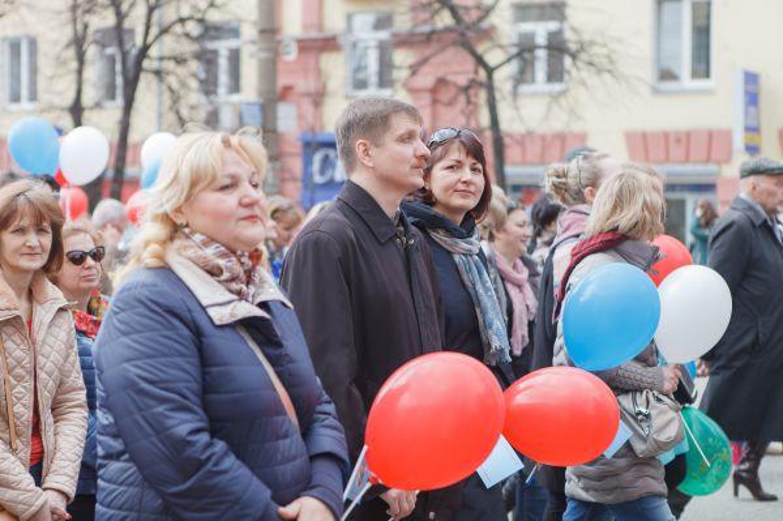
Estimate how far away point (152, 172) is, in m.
9.562
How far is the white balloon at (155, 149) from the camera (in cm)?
1031.2
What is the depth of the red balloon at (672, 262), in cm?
616.4
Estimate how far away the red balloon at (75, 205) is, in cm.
1053.9
